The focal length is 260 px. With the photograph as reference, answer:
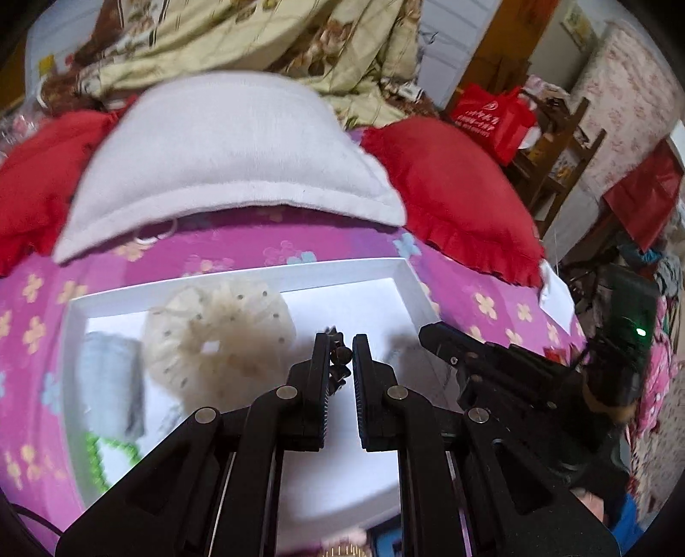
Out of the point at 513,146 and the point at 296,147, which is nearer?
the point at 296,147

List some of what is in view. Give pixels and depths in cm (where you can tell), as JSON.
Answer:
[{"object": "dark beaded bracelet", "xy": [338, 359]}, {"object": "white shallow box", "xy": [239, 279], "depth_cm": 20.4}, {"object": "cream mesh scrunchie", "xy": [219, 333]}, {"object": "white pillow", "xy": [230, 157], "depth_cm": 21.4}, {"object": "green bead bracelet", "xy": [96, 458]}, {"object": "thin ring", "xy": [156, 234]}]

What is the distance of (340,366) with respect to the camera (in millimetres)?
117

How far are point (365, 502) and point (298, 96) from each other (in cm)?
43.9

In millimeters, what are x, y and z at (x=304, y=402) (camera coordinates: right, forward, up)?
(-11, 78, -39)

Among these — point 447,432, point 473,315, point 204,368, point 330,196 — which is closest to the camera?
point 447,432

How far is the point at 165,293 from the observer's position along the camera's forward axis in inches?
7.04

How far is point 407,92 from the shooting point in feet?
2.310

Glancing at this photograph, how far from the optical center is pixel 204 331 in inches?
6.58

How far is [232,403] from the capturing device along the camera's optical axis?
145 mm

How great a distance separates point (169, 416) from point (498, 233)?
17.65 inches

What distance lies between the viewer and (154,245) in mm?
224

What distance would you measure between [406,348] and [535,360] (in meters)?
0.124

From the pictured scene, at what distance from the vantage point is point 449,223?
1.129 ft

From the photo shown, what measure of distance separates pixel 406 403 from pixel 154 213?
25.1cm

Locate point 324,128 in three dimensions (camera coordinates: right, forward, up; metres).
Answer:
(-0.017, 0.267, 0.174)

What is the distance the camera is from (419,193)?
34.6 cm

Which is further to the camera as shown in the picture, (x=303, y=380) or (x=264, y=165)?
(x=264, y=165)
